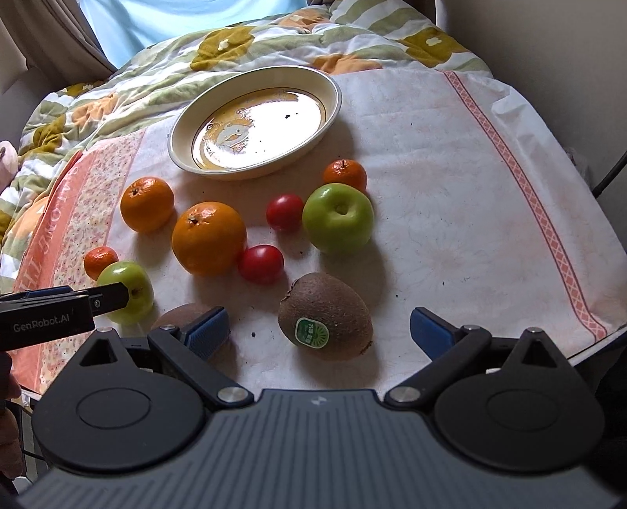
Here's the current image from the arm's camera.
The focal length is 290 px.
Prompt: Can you estimate how far the kiwi at (325, 315) is from point (229, 352)? No need to be exact.
Response: 9 cm

Prompt: Check: point (495, 318) nearer than 11 cm to camera?
Response: No

Prompt: does point (302, 194) exceed 60 cm in distance from the camera
Response: No

